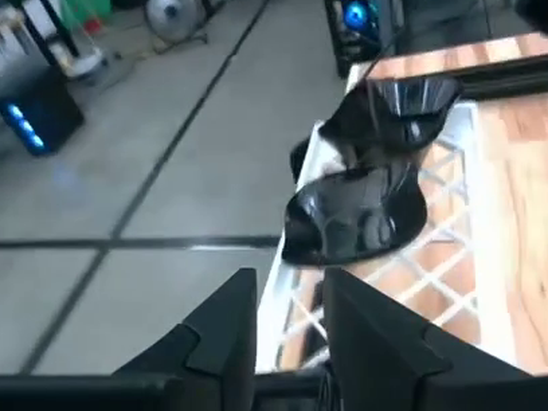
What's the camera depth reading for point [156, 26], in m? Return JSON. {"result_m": 3.75}
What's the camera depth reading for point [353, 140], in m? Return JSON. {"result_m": 0.33}
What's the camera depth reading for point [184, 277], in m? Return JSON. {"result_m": 1.74}
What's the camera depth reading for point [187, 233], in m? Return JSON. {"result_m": 1.95}
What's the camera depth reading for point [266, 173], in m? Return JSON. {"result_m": 2.12}
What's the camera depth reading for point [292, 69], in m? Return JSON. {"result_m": 2.91}
